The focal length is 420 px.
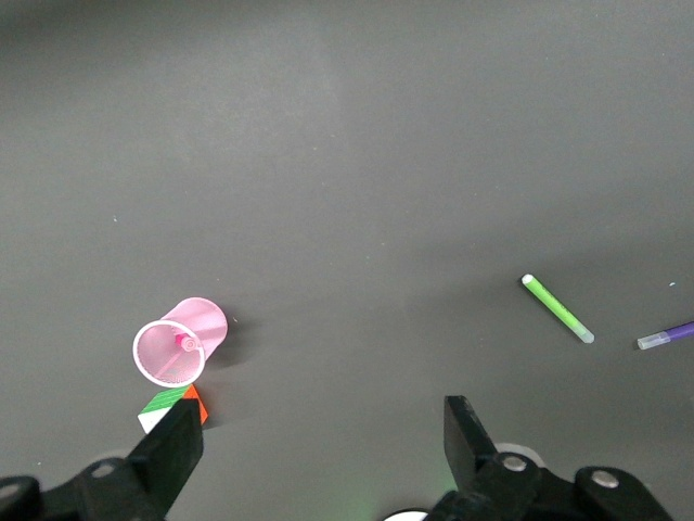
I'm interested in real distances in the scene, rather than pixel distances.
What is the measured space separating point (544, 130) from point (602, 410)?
0.404 metres

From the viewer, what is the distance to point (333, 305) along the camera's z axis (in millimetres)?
584

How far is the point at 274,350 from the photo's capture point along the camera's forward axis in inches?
23.92

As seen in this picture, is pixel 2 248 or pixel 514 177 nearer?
pixel 514 177

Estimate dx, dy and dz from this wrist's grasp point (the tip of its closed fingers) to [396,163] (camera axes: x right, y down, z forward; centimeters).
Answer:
(6.8, -19.0, 36.6)

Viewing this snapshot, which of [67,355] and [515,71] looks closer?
[515,71]

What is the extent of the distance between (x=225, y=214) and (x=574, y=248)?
46.1 cm

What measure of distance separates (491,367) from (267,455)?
369 mm

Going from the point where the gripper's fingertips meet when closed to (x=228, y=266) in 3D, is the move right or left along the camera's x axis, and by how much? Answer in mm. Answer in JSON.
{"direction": "left", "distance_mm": 158}

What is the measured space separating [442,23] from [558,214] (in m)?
0.272

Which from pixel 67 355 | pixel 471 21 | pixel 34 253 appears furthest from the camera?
pixel 67 355

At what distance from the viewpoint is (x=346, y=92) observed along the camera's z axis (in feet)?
1.677

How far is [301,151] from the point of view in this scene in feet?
1.748

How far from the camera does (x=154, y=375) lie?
1.718 ft

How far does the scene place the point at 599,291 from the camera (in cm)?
55.5

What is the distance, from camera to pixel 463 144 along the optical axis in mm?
519

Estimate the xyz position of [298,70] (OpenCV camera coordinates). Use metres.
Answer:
(-0.063, -0.237, 0.508)

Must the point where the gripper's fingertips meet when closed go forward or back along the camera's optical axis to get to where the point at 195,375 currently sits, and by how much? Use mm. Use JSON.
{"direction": "forward", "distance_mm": 353}

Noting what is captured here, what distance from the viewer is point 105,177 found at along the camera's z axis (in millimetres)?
557

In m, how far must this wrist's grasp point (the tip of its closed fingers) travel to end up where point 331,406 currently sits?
0.485

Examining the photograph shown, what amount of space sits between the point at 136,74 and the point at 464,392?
61.1 centimetres

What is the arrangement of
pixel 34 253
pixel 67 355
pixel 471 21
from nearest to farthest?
1. pixel 471 21
2. pixel 34 253
3. pixel 67 355

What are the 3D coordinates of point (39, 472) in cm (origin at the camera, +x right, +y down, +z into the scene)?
(-51.2, 34.2, 68.8)

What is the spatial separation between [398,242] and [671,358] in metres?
0.410

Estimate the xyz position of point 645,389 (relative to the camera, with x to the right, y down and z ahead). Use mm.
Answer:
(416, 175, 587)

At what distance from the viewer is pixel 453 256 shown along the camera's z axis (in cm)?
55.6

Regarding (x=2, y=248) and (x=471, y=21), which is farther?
(x=2, y=248)
